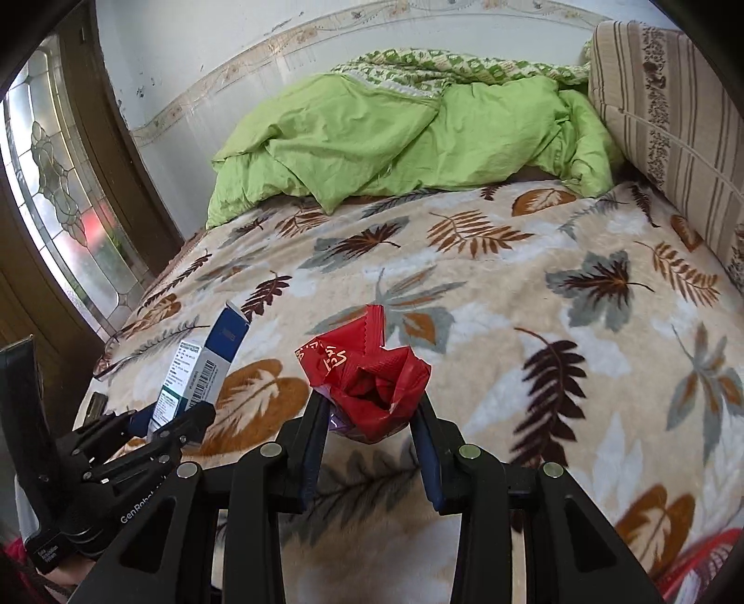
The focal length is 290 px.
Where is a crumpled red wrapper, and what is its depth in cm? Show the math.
Position in the image: (372, 381)
Endpoints: (329, 400), (412, 350)
Span in pixels = √((412 − 329)² + (400 − 350)²) = 97 px
Physical span ≈ 3.9 cm
Depth = focal length × physical span ÷ span in pixels = 290 × 3.9 ÷ 97 = 11.7 cm
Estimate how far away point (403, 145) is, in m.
0.506
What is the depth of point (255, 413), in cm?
25.0
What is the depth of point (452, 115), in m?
0.482
